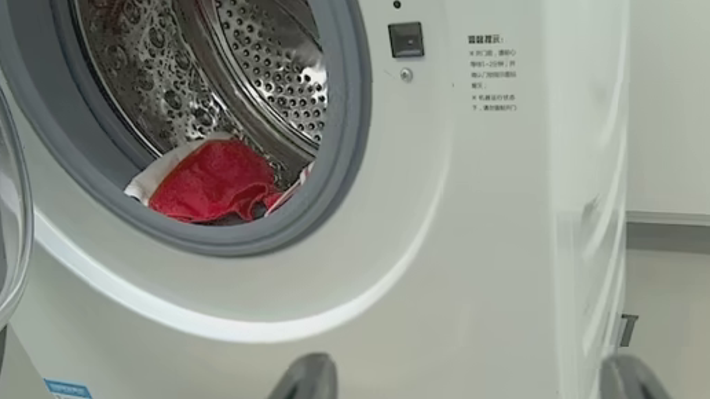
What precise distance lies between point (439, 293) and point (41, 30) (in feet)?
1.305

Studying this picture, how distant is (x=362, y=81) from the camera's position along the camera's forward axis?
0.499 metres

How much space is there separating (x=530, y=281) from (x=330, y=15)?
21.9 centimetres

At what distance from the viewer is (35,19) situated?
63.6cm

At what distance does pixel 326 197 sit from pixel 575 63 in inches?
7.95

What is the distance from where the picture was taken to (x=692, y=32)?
3.041 feet

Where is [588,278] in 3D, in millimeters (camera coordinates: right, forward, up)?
(208, 596, -67)

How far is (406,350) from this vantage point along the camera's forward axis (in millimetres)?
549

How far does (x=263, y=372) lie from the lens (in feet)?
2.044

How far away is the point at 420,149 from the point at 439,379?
188mm

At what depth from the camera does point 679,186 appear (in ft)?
3.292

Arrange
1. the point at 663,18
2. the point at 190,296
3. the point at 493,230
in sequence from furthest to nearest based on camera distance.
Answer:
the point at 663,18, the point at 190,296, the point at 493,230

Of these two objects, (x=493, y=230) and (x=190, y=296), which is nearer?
(x=493, y=230)

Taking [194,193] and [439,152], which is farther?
[194,193]

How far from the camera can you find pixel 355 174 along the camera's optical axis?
1.727ft

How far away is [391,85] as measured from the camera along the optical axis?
0.491 m

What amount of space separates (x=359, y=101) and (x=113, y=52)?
310 mm

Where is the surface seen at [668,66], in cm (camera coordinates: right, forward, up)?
(42.6, 95.4, 18.2)

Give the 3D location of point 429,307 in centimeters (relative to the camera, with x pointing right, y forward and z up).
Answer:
(5.7, 52.3, -8.1)

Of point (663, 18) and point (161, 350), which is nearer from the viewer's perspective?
point (161, 350)

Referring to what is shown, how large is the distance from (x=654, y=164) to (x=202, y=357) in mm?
715

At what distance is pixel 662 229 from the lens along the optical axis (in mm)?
1151

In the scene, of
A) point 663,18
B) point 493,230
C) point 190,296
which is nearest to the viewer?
point 493,230
